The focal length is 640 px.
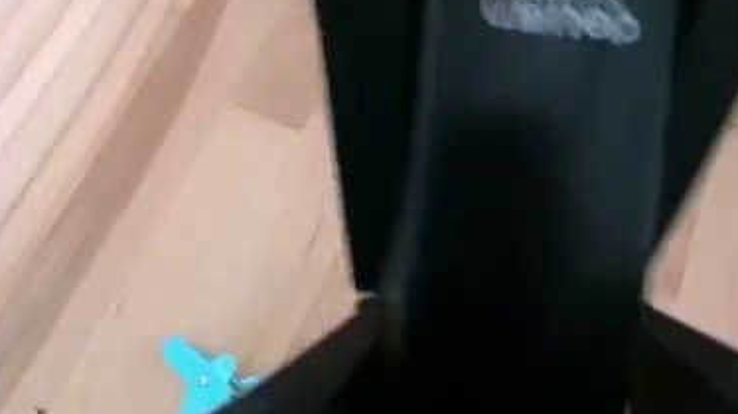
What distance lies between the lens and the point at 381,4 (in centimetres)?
7.4

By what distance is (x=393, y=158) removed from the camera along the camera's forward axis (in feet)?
0.256

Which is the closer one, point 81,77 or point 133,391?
point 133,391

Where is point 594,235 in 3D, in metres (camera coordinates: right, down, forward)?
(0.026, 0.003, 0.070)

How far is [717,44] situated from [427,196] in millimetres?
41

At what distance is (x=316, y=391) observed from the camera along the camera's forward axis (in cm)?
7.2

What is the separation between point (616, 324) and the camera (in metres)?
0.071

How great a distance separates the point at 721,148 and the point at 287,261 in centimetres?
26.7

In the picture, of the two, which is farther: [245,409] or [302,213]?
[302,213]

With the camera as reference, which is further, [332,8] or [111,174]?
[111,174]

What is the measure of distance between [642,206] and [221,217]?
301 millimetres

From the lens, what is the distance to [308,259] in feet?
1.131

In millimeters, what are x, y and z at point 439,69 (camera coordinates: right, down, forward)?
(8, -15, 71)

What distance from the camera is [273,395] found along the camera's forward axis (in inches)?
2.83

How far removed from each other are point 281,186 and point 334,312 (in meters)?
0.076

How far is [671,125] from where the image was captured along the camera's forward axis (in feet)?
0.253

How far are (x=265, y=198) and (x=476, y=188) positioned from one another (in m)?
0.292

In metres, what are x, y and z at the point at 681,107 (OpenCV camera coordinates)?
(0.039, -0.013, 0.076)

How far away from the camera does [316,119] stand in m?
0.371

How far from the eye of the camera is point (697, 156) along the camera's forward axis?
3.07 inches

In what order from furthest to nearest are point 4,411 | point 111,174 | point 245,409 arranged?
point 111,174 > point 4,411 > point 245,409

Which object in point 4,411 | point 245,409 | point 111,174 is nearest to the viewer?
point 245,409
